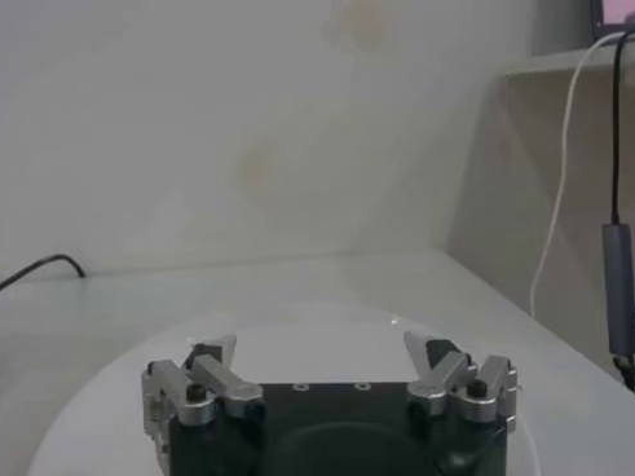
At what distance from the camera does pixel (436, 283) appear? Tell me briefly.
Pixel (436, 283) sits 549 mm from the camera.
Quick sanity check: pixel (27, 114) more than 800 mm out from the camera?
Nope.
Which sits further from the lens, pixel (30, 136) or pixel (492, 329)? Tell me briefly.
From the camera's viewpoint, the farther of pixel (492, 329) and pixel (30, 136) is pixel (30, 136).
Assess if pixel (604, 58) is at a larger distance from the camera than pixel (356, 183).
Nope.
What depth would a depth sensor at the camera report for pixel (51, 360)? Tell me briefly.
Seen from the camera, pixel (51, 360) lies at a depth of 399 mm.
Can you estimate how far pixel (51, 360) is from pixel (436, 283)? Tell me briefly.
The Euclidean distance from pixel (436, 283) to pixel (51, 360) measures 441 mm.
